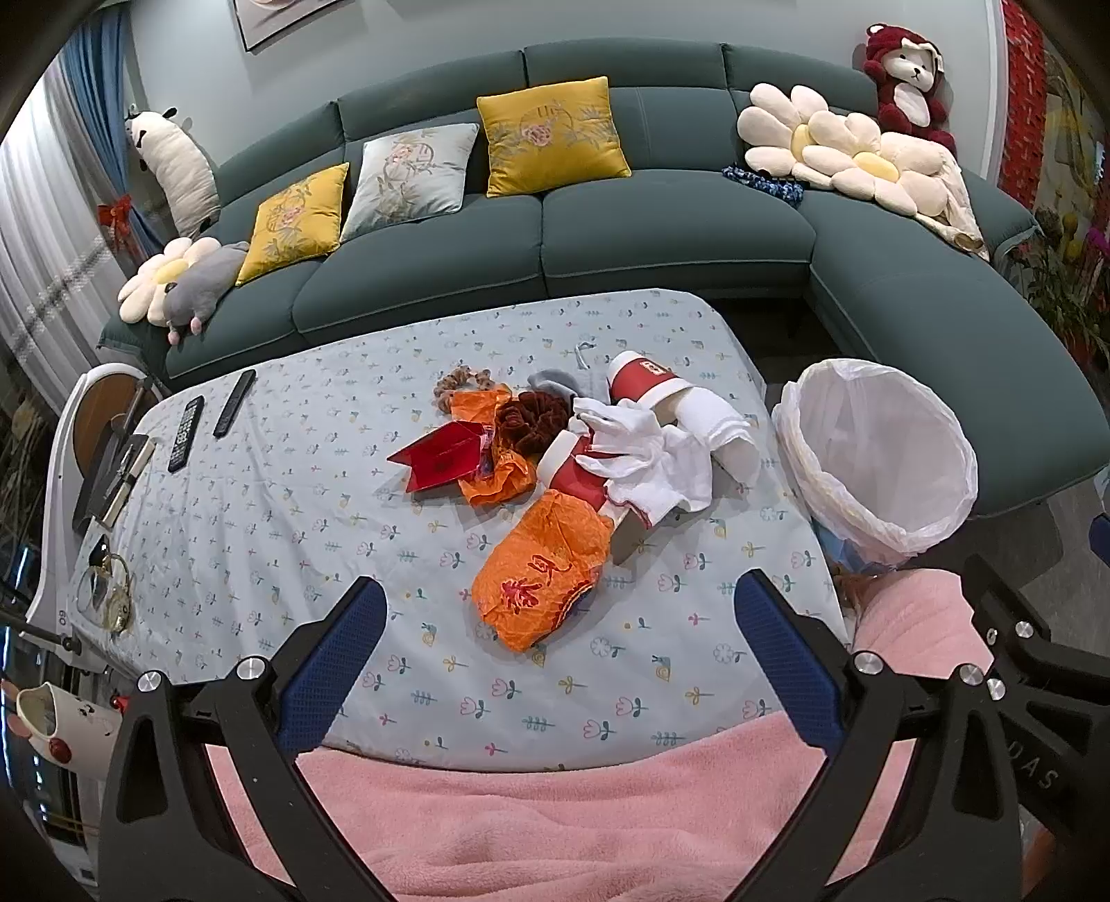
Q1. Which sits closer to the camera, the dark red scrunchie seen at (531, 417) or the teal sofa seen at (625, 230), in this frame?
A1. I'd say the dark red scrunchie.

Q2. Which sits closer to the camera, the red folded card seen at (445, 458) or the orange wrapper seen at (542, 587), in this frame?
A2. I'd say the orange wrapper.

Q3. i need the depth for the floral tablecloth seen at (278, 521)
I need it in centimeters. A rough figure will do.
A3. 43 cm from the camera.

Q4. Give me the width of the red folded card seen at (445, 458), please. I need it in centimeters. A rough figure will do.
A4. Just about 6 cm.

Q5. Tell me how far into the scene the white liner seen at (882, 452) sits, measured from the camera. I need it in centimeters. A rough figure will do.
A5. Approximately 47 cm.

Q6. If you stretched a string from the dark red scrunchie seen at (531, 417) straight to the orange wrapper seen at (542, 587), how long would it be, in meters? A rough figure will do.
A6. It comes to 0.19 m.

